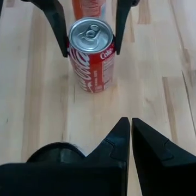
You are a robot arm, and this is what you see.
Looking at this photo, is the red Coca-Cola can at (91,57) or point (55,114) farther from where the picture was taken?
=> point (55,114)
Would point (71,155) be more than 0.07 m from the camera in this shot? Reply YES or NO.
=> YES
